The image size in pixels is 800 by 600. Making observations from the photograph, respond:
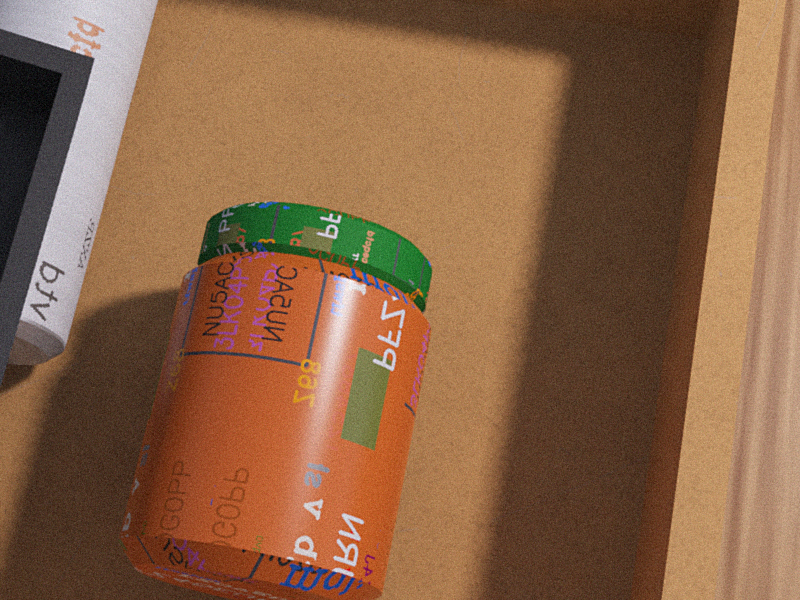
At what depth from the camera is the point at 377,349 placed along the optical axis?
40.4 cm

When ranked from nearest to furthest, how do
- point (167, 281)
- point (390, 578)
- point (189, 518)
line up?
point (189, 518) < point (390, 578) < point (167, 281)

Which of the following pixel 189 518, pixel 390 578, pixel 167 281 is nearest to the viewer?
pixel 189 518

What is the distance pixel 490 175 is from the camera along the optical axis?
0.489m

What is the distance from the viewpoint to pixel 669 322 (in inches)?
18.41

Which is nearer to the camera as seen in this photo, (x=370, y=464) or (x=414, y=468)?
(x=370, y=464)

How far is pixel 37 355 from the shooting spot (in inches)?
17.68

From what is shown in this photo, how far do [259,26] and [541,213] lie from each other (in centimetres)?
11.6

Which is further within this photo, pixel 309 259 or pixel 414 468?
pixel 414 468

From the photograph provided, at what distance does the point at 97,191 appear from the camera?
1.497 feet

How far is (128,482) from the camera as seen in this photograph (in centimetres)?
45.9

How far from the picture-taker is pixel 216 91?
19.70 inches

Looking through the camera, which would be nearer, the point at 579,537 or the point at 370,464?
the point at 370,464

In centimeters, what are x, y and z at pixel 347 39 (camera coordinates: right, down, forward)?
(-1.8, -8.8, 50.6)

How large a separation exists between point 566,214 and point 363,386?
0.117 meters

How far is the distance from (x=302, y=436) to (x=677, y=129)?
0.593ft

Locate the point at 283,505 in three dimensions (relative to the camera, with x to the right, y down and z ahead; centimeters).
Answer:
(-3.0, 5.2, 38.3)

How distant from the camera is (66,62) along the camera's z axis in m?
0.415

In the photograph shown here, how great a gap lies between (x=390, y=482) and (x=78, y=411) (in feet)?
0.378

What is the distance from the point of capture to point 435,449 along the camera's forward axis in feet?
1.511

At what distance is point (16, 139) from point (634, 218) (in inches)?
7.62

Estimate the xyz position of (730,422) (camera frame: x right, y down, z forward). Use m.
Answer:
(0.085, 0.032, 0.388)

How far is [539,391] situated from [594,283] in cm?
4.0
